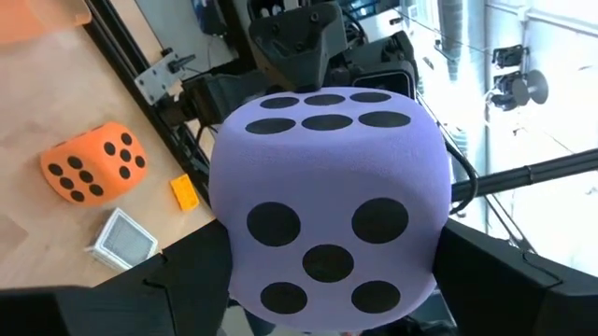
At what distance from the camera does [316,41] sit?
182 millimetres

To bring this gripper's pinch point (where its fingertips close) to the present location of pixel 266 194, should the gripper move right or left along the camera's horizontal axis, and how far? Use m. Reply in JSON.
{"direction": "left", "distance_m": 0.020}

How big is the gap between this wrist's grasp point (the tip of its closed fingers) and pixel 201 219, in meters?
0.575

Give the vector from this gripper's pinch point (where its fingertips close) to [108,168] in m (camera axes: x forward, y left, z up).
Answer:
(0.235, 0.231, 0.022)

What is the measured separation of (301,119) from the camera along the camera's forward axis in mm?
101

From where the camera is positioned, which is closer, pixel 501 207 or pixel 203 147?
pixel 203 147

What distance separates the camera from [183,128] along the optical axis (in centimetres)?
61.6

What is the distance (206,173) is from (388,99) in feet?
1.860

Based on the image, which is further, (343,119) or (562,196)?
(562,196)

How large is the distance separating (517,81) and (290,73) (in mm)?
2678

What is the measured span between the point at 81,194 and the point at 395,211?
39.3 centimetres

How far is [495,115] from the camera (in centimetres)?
386.5

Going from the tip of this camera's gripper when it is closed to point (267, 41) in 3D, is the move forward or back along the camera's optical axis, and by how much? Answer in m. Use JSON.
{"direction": "forward", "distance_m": 0.081}

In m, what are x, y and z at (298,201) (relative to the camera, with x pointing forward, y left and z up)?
(0.086, 0.001, -0.008)

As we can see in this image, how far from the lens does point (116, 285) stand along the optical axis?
59 mm

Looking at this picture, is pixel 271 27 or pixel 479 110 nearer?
pixel 271 27

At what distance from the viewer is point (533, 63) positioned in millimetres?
3223

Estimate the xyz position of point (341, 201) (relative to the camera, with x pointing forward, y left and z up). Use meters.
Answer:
(0.085, -0.011, -0.008)

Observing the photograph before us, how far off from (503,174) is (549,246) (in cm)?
383.7

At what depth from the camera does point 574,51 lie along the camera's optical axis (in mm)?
2744

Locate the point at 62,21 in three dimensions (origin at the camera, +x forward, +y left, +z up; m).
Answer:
(0.387, 0.309, 0.194)

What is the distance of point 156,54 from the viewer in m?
0.620

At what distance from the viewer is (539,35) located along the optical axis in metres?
3.070

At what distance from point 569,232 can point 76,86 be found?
14.076 feet

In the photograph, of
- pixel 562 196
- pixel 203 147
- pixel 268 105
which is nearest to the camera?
pixel 268 105

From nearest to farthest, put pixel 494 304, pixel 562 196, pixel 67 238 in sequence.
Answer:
pixel 494 304 → pixel 67 238 → pixel 562 196
